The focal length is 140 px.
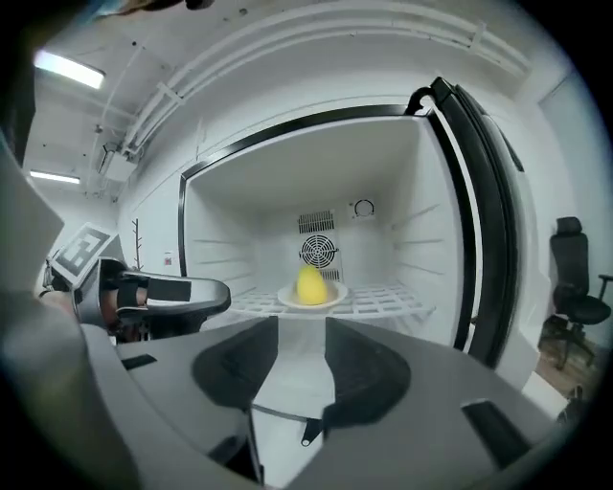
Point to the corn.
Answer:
(309,284)

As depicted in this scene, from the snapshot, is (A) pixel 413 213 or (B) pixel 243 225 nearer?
(A) pixel 413 213

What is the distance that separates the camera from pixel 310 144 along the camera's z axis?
0.17 m

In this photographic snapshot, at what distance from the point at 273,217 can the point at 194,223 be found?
202 millimetres

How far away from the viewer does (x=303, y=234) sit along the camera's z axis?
1.190 feet

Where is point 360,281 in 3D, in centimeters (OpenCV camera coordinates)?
(13.9, 8.7, 32.6)

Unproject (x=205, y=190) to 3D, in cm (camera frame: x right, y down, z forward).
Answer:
(-18.0, -10.2, 23.2)

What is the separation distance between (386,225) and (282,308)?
0.28 metres

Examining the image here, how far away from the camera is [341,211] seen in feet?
1.11

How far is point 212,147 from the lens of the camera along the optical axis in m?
1.07

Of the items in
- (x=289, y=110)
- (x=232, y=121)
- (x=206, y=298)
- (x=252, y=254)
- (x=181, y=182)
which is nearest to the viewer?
(x=206, y=298)

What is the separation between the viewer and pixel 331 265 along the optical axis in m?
0.34

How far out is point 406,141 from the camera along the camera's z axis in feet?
0.47

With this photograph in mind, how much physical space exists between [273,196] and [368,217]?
0.23 metres

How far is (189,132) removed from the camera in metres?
1.20

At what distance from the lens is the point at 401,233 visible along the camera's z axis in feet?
0.78

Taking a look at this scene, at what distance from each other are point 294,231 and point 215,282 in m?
0.26

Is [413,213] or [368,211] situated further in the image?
[368,211]
